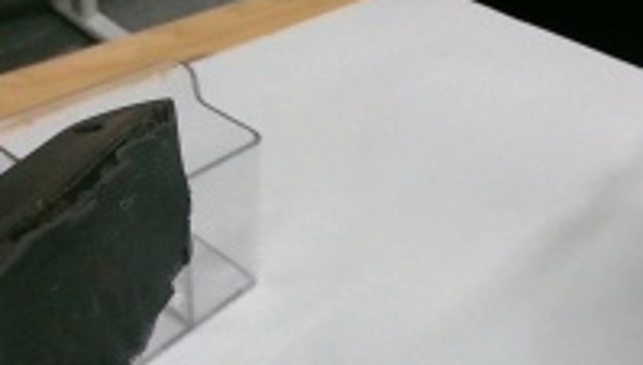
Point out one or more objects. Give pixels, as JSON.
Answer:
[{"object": "clear holder", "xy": [211, 205]}]

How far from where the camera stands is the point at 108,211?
7.7cm

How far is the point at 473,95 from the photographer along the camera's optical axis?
533 millimetres

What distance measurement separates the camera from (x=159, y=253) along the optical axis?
0.286ft

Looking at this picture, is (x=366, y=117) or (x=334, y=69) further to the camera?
(x=334, y=69)

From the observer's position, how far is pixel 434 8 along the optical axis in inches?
26.01

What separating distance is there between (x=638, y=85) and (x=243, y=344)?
405 mm

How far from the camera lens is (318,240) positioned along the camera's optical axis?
395mm

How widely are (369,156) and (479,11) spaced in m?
0.282

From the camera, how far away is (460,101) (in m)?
0.523

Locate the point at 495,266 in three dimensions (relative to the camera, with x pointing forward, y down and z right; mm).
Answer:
(384, 46, 97)

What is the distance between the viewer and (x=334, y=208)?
16.48 inches

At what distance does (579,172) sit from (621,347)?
0.149m

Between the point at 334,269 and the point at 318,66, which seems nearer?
the point at 334,269

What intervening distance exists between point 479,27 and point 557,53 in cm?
7.7

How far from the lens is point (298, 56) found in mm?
563

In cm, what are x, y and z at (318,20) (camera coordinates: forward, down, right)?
(62.0, -14.3, -0.2)

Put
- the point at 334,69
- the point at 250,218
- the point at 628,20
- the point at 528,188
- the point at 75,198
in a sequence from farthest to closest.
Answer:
the point at 628,20 > the point at 334,69 > the point at 528,188 > the point at 250,218 > the point at 75,198
